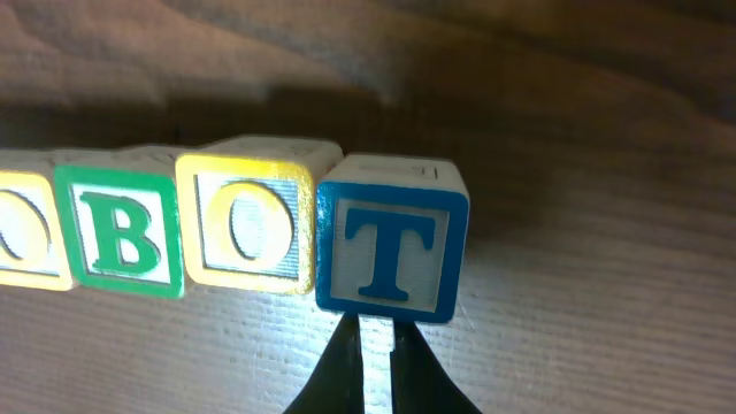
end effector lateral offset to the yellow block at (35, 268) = left 8.1 cm
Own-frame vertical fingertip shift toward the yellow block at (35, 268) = up
